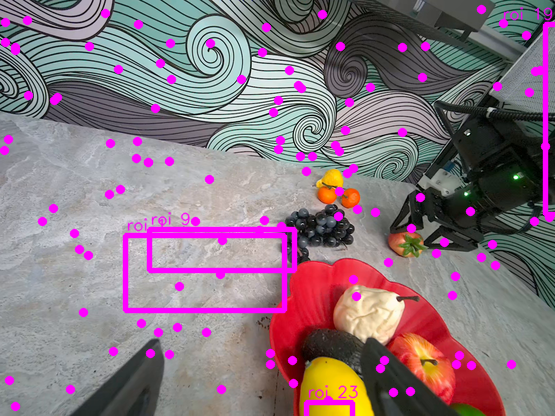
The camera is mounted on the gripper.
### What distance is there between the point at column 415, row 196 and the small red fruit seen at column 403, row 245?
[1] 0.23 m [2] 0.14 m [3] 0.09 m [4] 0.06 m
3

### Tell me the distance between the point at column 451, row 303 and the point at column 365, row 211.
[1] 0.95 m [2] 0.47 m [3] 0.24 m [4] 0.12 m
3

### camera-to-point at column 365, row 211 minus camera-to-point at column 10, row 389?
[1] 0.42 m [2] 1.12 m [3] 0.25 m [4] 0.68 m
1

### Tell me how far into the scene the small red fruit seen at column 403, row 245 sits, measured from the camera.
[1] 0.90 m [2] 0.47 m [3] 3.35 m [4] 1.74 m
2

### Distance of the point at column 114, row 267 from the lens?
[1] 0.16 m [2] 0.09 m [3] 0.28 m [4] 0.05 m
3

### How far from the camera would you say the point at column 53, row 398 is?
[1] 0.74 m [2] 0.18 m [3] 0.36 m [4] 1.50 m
2

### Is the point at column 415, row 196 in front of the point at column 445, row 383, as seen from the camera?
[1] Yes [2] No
2

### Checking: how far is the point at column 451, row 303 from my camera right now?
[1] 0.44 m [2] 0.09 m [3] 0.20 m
1

